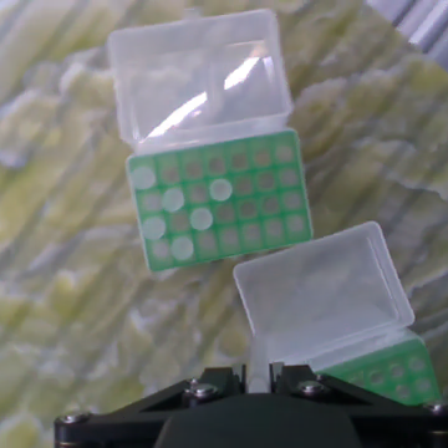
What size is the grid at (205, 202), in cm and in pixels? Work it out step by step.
Real size ≈ 12.1 cm
Edges: (138, 214), (305, 186)
Size in pixels = √((305 − 138)² + (214 − 186)²) = 169 px
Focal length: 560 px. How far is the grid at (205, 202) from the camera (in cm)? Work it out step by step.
Depth = focal length × real size / size in pixels = 560 × 12.1 / 169 = 40.1 cm
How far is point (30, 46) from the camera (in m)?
0.507
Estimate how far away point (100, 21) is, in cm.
51.0
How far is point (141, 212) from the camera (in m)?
0.395
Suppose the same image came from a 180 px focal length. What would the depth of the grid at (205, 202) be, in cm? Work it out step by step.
Depth = focal length × real size / size in pixels = 180 × 12.1 / 169 = 12.9 cm
